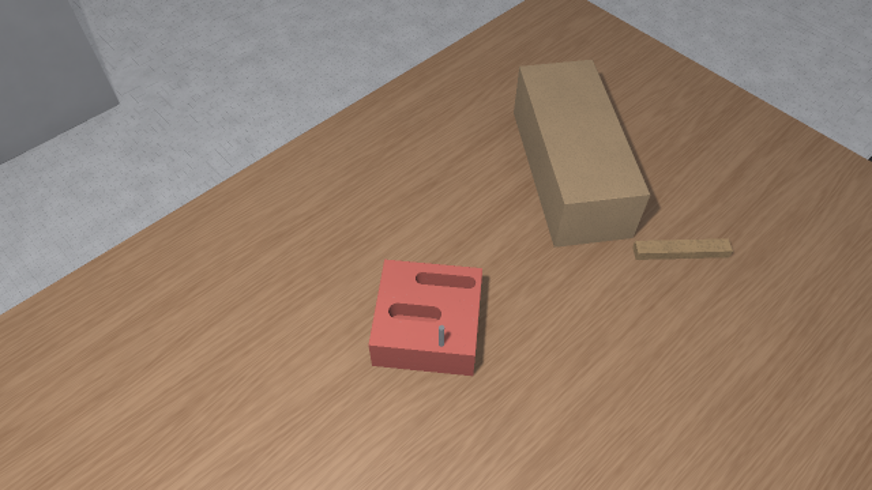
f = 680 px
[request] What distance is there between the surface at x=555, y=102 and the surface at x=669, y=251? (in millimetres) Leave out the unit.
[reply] 251
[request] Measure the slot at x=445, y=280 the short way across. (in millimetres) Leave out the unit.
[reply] 17
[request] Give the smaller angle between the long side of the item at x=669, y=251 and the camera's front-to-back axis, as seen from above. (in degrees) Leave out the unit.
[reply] 88
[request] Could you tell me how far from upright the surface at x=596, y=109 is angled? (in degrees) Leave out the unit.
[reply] 90
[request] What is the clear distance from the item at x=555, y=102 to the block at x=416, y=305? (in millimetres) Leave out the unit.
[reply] 122
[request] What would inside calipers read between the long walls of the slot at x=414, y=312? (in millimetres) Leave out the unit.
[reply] 21
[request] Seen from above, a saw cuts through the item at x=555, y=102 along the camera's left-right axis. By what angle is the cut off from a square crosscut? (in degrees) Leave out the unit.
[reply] 8
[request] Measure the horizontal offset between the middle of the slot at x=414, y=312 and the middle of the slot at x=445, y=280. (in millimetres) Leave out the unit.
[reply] 57
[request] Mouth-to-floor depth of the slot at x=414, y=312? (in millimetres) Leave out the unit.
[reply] 28
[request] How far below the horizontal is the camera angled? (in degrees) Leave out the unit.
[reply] 54
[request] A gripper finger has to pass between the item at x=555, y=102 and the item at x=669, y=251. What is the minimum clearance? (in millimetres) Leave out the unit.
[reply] 14
